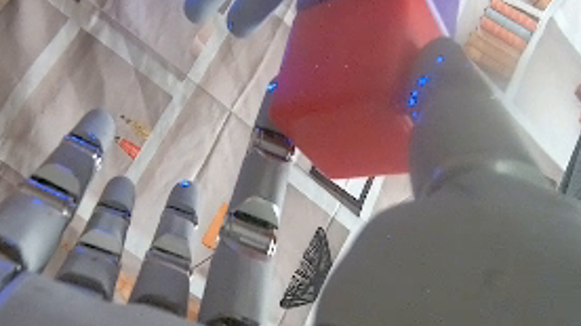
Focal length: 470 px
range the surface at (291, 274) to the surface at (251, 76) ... 243 millimeters
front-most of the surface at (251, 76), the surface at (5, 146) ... the surface at (5, 146)
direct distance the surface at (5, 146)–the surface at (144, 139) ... 153 millimeters
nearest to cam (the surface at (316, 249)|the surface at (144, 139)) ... the surface at (144, 139)
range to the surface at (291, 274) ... 618 millimeters
